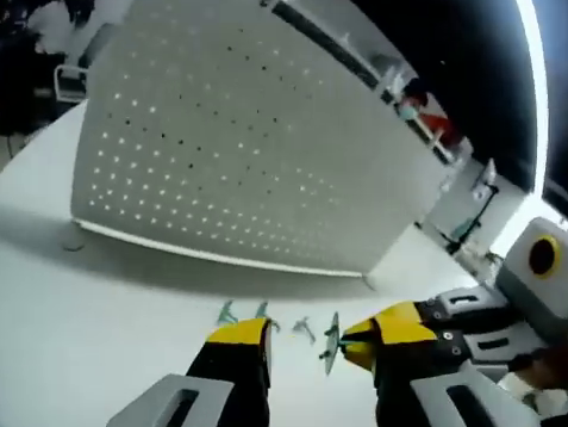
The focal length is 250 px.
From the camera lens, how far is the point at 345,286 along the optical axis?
0.584 meters

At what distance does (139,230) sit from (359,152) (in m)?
0.381

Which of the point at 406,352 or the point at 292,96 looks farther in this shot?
the point at 292,96

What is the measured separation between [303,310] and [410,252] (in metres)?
0.923

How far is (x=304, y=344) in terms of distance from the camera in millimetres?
368

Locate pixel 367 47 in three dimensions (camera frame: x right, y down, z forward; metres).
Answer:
(1.024, -2.171, 2.652)

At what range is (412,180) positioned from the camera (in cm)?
51.3

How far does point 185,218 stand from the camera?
0.367 metres

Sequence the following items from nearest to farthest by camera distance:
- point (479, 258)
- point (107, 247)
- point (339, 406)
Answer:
1. point (339, 406)
2. point (107, 247)
3. point (479, 258)

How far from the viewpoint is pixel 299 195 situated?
42.0cm

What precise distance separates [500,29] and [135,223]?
3.096 metres

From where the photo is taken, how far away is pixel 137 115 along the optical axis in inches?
10.00

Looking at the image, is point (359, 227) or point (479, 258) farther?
point (479, 258)

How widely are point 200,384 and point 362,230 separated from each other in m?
0.526

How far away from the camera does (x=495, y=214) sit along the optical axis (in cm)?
370.6

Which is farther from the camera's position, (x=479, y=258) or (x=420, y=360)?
(x=479, y=258)

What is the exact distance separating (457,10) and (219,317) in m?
3.075

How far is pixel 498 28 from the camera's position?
50.24 inches

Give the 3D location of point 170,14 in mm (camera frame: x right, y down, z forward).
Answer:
(-137, -215, 196)

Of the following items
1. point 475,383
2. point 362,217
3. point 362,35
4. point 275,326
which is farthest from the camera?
point 362,35

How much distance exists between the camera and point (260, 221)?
422mm

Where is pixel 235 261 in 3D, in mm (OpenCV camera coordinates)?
(-92, 89, 459)

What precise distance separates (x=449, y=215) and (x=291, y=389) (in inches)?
203.33
